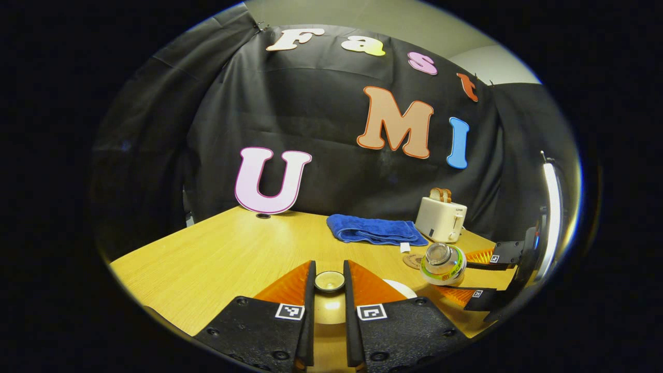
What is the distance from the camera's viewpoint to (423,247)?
1.448 feet

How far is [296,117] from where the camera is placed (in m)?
0.63

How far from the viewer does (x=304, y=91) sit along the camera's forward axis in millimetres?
603

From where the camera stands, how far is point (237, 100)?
58.4 cm

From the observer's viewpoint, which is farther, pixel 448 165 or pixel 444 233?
pixel 448 165

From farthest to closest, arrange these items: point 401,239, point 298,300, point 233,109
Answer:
point 233,109, point 401,239, point 298,300

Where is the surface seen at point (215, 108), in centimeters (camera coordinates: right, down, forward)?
(-52.9, -43.5, 53.8)

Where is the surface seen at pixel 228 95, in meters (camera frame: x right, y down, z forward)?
(-0.483, -0.515, 0.547)

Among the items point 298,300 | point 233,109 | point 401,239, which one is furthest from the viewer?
point 233,109

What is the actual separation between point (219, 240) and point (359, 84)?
0.83 meters

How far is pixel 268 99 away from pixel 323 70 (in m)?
0.30

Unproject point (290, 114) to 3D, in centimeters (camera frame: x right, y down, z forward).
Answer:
(-17.2, -37.6, 63.1)

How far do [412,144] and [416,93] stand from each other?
1.023ft

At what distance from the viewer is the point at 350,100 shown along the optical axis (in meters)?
0.61

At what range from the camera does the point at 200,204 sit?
616 millimetres

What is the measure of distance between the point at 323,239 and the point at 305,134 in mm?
475

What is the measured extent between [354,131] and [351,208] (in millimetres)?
376

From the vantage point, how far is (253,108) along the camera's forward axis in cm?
61.0

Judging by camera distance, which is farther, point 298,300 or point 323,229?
point 323,229

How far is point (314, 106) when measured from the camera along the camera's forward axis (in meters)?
0.62

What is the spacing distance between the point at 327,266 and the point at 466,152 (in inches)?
35.33

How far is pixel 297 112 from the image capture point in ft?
2.06
